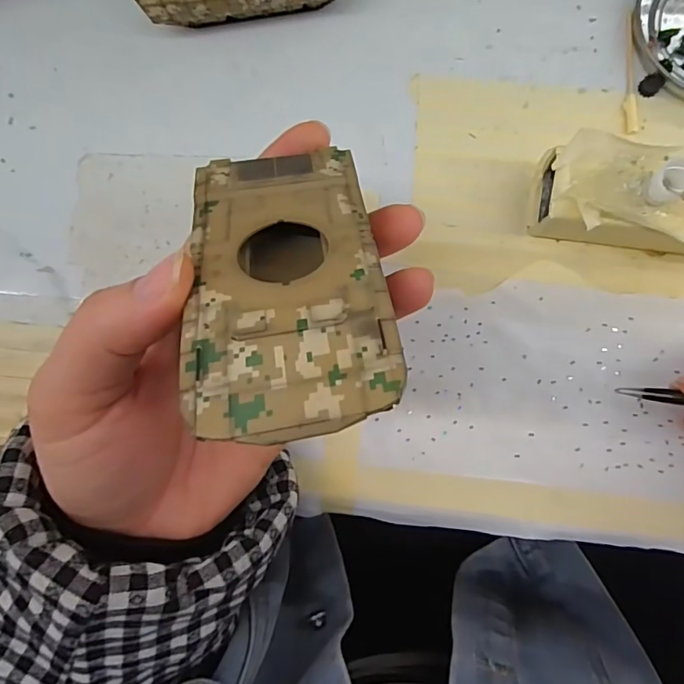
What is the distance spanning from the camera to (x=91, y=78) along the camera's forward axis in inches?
9.79

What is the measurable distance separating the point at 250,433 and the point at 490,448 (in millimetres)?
138

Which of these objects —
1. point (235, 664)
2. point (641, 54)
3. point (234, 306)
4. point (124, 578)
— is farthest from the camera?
point (235, 664)

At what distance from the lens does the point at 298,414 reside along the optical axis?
108 millimetres

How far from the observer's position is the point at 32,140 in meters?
0.25

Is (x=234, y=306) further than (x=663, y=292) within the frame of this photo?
No

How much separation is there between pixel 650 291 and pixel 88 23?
0.30 m

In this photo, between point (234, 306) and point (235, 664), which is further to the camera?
point (235, 664)

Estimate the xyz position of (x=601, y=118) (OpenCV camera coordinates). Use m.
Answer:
(0.118, -0.101, 0.203)

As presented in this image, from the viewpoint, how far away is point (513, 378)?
0.692 ft

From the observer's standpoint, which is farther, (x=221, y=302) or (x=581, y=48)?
(x=581, y=48)

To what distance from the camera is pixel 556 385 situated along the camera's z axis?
208 millimetres

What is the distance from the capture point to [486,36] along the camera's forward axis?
0.21 metres

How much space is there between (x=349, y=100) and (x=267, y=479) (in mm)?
173

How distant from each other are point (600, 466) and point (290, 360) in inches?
6.29

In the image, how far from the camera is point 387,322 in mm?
117

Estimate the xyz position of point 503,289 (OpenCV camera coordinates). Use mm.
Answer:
(73, -24, 211)

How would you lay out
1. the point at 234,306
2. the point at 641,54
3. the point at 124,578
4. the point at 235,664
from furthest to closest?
the point at 235,664 > the point at 641,54 > the point at 124,578 > the point at 234,306

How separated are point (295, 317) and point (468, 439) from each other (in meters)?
0.13

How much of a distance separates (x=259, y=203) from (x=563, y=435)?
15.8 cm

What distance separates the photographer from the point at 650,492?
201mm

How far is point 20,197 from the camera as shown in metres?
0.25

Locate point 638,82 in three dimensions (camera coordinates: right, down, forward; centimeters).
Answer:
(13.5, -11.8, 20.0)
